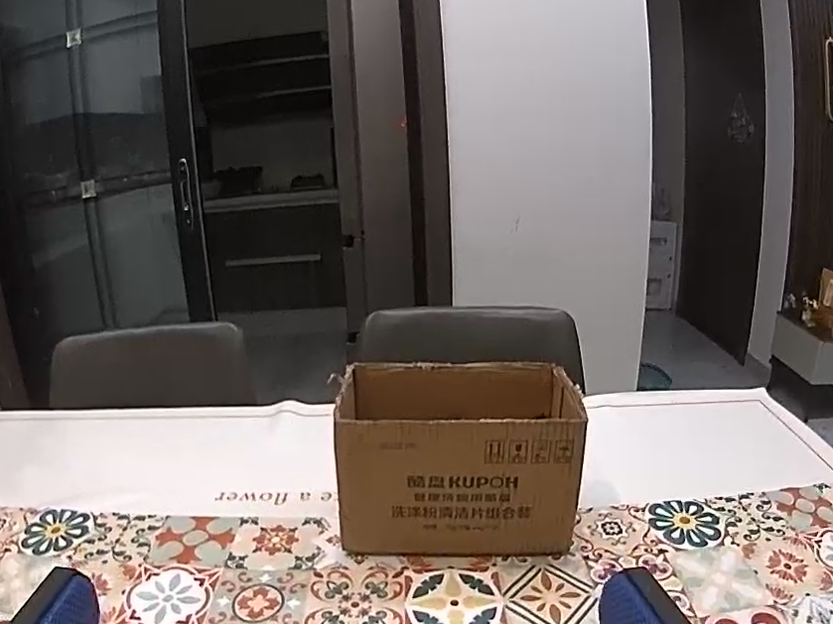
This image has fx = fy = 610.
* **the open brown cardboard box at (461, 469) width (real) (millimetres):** 229
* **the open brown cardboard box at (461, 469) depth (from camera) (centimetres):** 54.5
